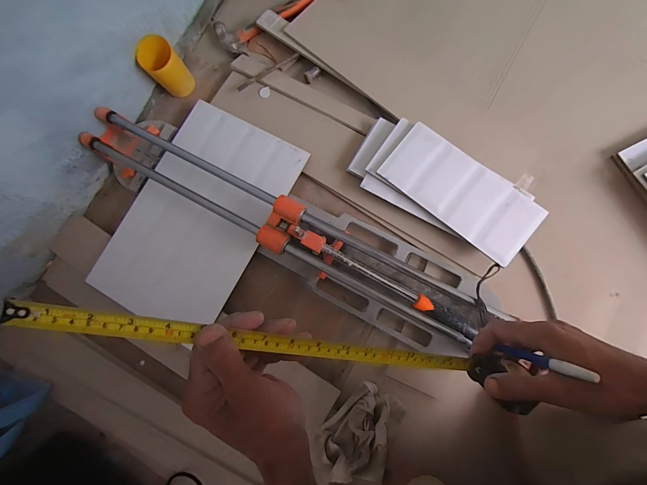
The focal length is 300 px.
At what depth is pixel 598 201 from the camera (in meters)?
0.506

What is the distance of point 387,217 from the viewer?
0.524 m

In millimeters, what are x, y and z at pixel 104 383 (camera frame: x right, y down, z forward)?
(-437, 281, 595)

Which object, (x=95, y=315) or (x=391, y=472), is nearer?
(x=95, y=315)

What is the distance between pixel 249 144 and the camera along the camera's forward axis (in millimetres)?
537

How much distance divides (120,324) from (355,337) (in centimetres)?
37.3

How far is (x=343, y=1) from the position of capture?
60.7cm

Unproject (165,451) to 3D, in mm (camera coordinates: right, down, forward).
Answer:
(-277, 368, 525)

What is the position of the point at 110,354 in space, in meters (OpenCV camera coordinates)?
(-0.377, 0.199, 0.528)

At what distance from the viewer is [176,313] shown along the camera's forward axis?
53.4 centimetres

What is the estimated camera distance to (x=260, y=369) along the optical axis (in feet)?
0.916

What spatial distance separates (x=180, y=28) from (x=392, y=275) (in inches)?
24.74

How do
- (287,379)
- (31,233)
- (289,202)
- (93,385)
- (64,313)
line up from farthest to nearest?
(287,379) > (93,385) > (31,233) > (289,202) > (64,313)

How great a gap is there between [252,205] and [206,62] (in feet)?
1.129

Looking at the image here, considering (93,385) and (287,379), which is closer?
(93,385)

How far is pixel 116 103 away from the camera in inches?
21.73

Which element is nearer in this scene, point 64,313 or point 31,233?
point 64,313

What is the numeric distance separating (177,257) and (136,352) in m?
0.182

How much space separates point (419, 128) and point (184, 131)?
415 millimetres

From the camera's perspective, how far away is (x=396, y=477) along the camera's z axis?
1.539 feet

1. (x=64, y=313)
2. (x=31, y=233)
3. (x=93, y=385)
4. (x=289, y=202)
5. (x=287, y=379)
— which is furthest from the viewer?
(x=287, y=379)

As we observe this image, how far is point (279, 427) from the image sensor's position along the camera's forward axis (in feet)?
0.755

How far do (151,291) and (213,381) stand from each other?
0.370 metres
